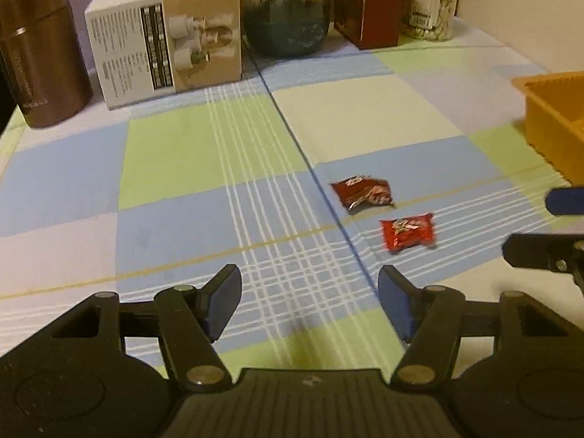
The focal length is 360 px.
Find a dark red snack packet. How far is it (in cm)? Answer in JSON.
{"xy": [413, 230], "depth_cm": 25.4}
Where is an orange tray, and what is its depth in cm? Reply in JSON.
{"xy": [581, 104], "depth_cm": 38.0}
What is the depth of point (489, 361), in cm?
6.0
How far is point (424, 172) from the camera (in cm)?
32.0
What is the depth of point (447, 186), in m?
0.307
